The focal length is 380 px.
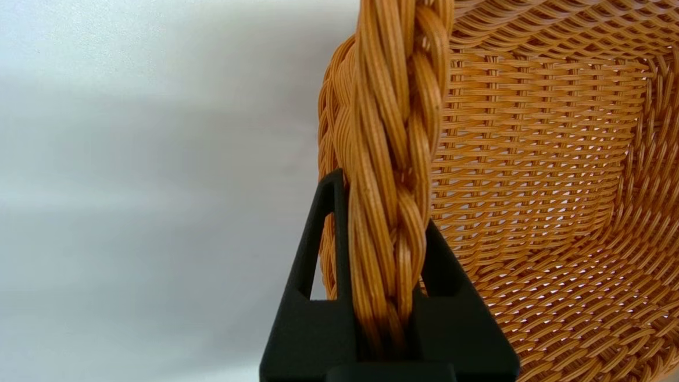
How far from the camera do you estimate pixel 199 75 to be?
179 millimetres

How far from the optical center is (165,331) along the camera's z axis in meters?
0.203

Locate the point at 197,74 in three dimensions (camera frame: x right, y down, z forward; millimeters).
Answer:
(-67, -55, 178)

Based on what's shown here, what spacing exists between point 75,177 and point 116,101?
38 mm

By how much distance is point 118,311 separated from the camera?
0.617ft

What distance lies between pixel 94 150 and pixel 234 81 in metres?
0.071

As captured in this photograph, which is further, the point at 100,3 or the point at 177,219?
the point at 177,219

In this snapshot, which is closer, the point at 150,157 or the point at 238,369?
the point at 150,157

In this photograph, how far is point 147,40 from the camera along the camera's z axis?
16.5 centimetres

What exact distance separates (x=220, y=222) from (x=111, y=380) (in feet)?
0.333

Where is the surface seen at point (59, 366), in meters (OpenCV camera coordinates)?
(-0.138, 0.087, 0.181)

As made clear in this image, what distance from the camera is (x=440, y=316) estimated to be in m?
0.076

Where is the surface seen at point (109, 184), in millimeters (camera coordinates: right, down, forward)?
(-106, -3, 172)

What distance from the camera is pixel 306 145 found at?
0.214 meters

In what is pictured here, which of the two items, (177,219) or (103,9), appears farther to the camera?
(177,219)

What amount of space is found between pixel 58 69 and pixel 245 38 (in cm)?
8.0

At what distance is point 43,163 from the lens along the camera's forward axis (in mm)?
158

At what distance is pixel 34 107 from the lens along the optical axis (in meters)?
0.152

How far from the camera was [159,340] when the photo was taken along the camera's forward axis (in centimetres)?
20.2

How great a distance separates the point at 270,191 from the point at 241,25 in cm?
8.6

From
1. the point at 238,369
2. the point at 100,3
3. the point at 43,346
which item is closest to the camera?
the point at 100,3

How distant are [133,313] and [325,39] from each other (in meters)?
0.176

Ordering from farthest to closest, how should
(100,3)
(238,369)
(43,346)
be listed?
(238,369) > (43,346) > (100,3)
